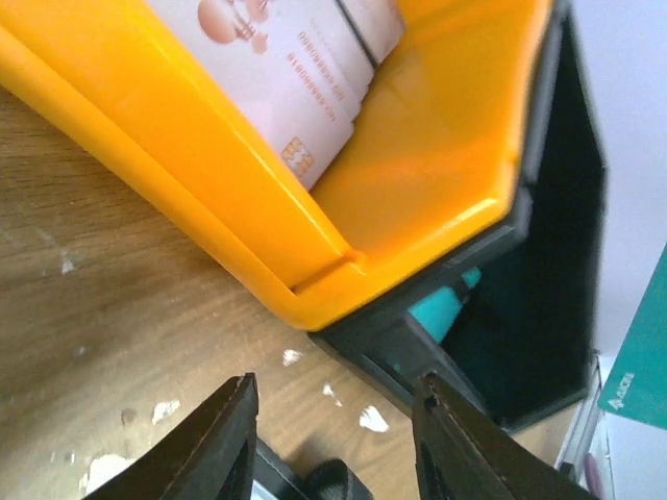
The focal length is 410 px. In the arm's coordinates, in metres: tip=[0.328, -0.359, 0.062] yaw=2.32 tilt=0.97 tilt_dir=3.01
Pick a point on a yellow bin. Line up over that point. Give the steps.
Yellow bin: pixel (424, 176)
Going straight down, the gripper lands at: (214, 375)
Offset right in the image: about 0.031 m
Offset up in the image: about 0.058 m
Image right, in the arm's axes = (cos(yaw), sin(yaw)) = (cos(2.32), sin(2.32)) = (-0.681, 0.732)
Image up, in the arm's axes = (-sin(yaw), cos(yaw)) = (-0.732, -0.681)
Move = offset right * image right + offset up * image up = 0.031 * (-0.681, 0.732) + 0.058 * (-0.732, -0.681) = (-0.064, -0.017) m
New position = tip + move = (0.328, -0.359) + (-0.064, -0.017) = (0.264, -0.376) m
Distance to move = sqrt((-0.064)^2 + (-0.017)^2) = 0.066 m
Lined up to begin with (within 0.02 m)? 0.066 >= 0.02, so no
